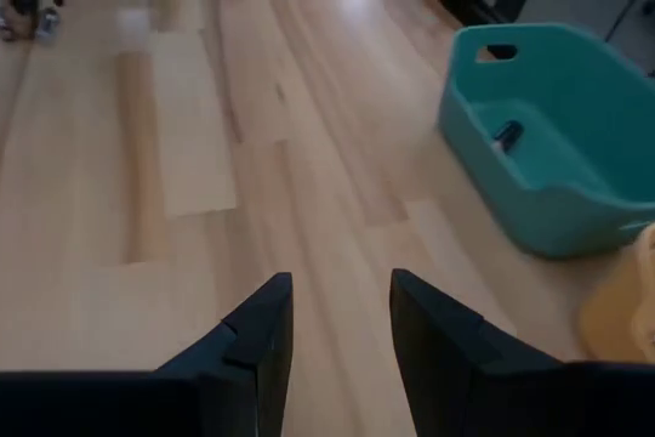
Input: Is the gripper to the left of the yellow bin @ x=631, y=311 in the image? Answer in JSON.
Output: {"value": true}
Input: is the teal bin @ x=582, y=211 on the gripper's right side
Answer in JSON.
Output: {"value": true}
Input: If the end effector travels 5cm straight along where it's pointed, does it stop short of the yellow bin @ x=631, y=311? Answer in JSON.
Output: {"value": false}
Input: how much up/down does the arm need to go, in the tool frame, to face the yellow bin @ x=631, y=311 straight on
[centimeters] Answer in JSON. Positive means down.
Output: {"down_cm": 3.3}
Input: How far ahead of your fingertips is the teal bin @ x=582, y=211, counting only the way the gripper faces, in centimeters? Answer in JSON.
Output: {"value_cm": 7.4}
